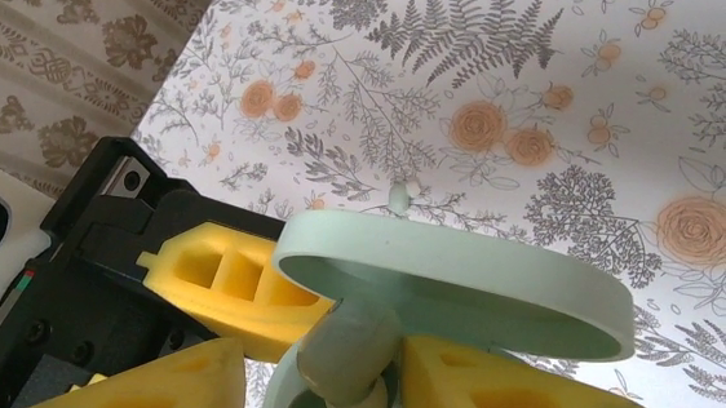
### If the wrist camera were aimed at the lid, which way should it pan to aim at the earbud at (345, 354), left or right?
left

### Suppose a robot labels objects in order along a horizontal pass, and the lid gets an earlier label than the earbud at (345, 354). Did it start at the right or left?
right

